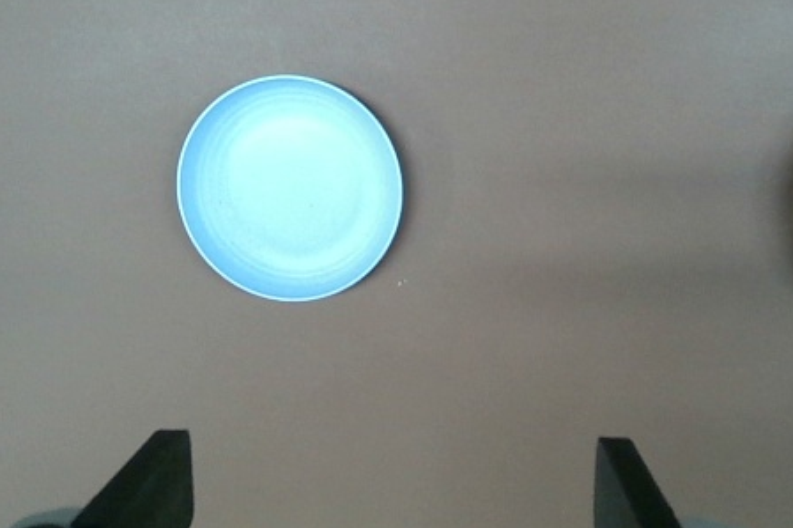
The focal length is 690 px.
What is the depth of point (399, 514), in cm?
67.3
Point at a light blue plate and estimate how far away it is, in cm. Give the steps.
Position in the image: (287, 172)
Endpoints: (177, 188), (400, 188)
Span in pixels = 400 - 177 = 223 px
True span ≈ 19.8 cm
Distance = focal length * true span / span in pixels = 690 * 19.8 / 223 = 61.3 cm
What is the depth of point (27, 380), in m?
0.663
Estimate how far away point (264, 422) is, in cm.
66.2
